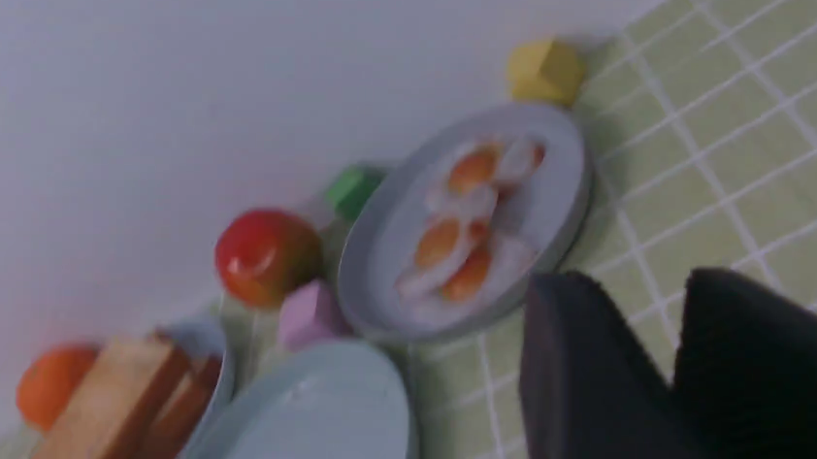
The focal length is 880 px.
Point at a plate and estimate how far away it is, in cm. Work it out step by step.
Location: (538, 217)
Edges: (350, 322), (581, 136)
Span in pixels = sqrt((581 - 350)^2 + (322 - 136)^2) = 297 px
Physical span: about 17.1 cm
Distance = focal length * physical span / span in pixels = 880 * 17.1 / 297 = 50.7 cm
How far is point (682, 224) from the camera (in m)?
0.417
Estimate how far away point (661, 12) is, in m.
0.538
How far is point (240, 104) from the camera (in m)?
0.648
